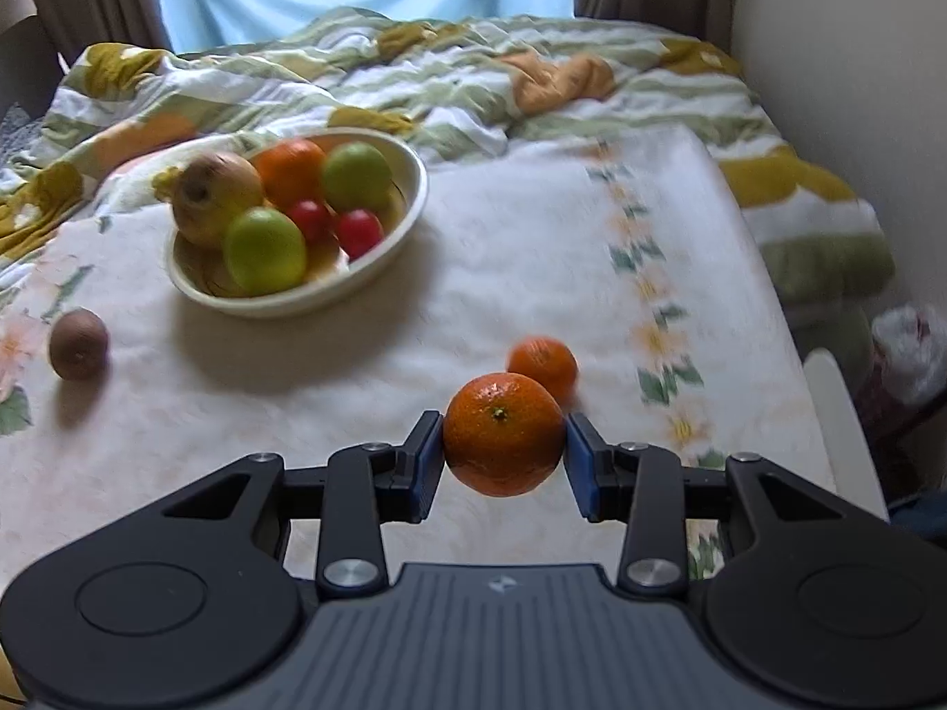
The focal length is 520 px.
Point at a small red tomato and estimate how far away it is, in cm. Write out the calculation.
Position in the image: (356, 231)
Edge pixels: (339, 243), (377, 218)
Size in the image = √((377 - 339)² + (243 - 218)²) = 45 px
True size ≈ 2.9 cm
Depth = focal length · true size / size in the image = 520 · 2.9 / 45 = 33.5 cm
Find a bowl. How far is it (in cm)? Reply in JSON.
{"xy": [341, 274], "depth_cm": 27.9}
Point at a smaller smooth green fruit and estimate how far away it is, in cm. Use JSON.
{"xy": [264, 246], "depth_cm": 28.6}
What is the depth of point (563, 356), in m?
0.249
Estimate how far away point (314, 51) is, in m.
1.003
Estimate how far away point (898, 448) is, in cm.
62.2
